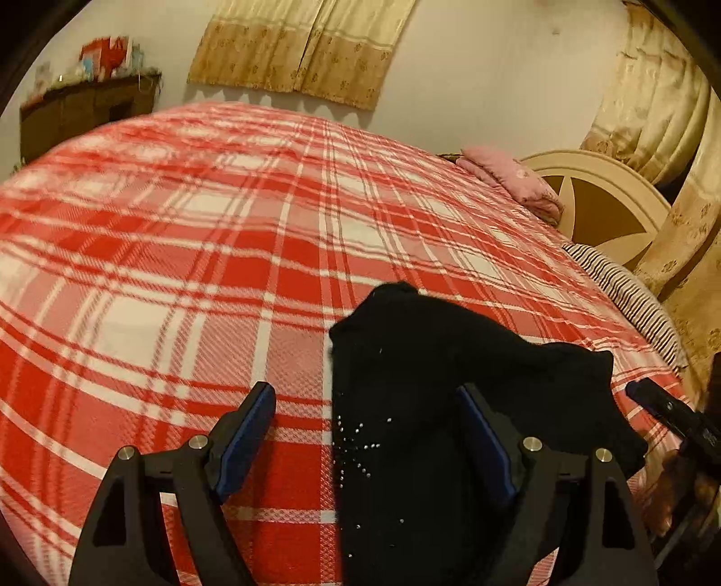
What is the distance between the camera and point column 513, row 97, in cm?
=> around 148.1 centimetres
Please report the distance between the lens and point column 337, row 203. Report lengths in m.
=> around 0.314 metres
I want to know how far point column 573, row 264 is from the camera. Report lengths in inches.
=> around 25.8 inches
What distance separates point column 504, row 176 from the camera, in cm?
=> around 106.8 centimetres
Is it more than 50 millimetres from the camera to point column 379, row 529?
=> yes
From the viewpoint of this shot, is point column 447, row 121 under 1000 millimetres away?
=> no
